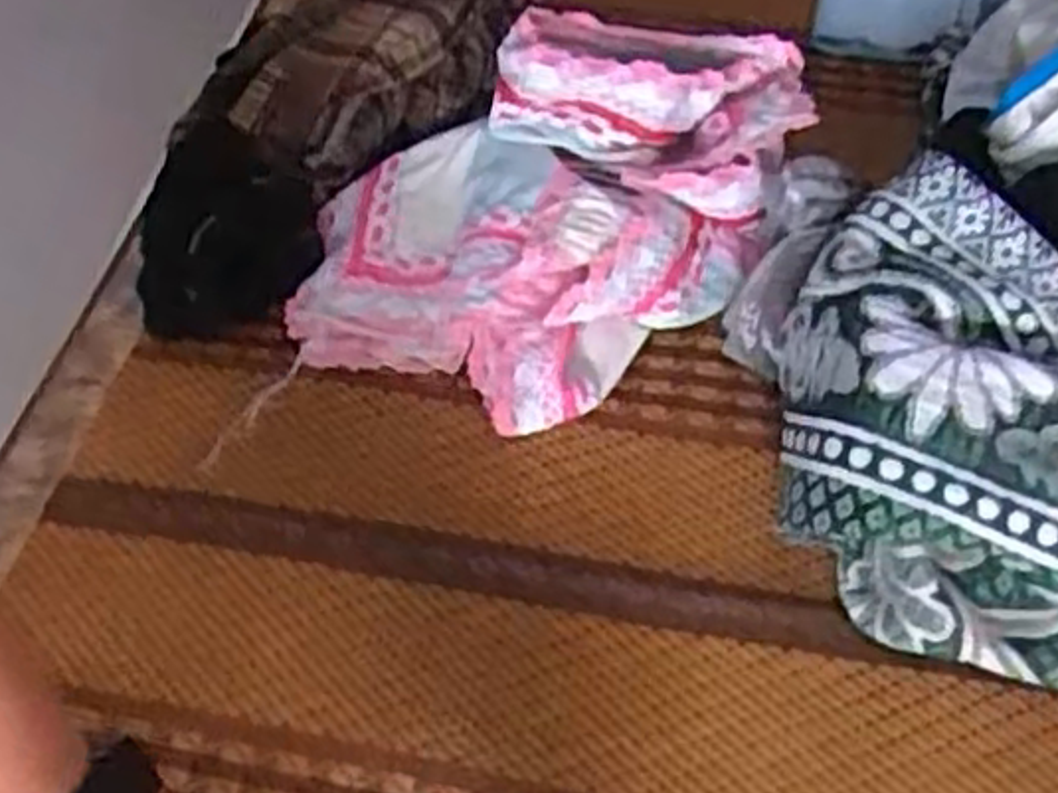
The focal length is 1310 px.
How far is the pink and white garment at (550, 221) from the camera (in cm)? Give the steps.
Edge pixels: (298, 366), (796, 46)
Real size ≈ 33.9 cm
Apparent size = √((796 − 298)² + (366 − 46)²) = 592 px
Distance from the camera = focal length × real size ÷ apparent size = 1310 × 33.9 ÷ 592 = 75.0 cm
